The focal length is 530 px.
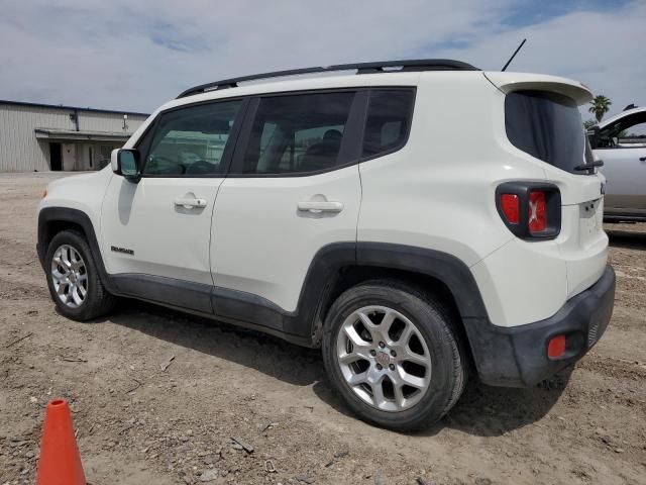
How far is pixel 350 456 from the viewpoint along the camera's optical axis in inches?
104

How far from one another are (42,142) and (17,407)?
43.9m

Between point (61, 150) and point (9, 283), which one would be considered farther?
point (61, 150)

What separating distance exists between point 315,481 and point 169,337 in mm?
2169

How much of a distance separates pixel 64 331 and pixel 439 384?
3.17 metres

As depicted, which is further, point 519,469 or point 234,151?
point 234,151

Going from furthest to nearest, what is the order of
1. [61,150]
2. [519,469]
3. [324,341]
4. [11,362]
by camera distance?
[61,150] > [11,362] > [324,341] > [519,469]

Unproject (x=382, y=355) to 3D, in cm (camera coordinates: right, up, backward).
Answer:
(32, -60, -282)

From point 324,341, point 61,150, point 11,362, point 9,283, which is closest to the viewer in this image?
point 324,341

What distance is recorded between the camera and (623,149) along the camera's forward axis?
754 centimetres

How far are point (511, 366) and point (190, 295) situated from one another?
7.09ft

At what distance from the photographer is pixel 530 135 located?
2.62 m

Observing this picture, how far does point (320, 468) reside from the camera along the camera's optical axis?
2561 millimetres

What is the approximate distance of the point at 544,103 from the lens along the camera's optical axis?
2.80 metres

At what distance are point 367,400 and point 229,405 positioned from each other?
848mm

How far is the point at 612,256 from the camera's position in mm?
7145

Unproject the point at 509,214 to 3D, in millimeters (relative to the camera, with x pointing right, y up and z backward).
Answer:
(864, 129, -2447)

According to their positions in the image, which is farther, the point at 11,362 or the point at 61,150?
the point at 61,150

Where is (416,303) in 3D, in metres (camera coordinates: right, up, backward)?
(0.47, -0.31, -2.67)

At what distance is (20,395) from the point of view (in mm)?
3234

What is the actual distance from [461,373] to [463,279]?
503mm

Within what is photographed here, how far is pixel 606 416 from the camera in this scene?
120 inches

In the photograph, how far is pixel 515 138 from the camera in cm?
258
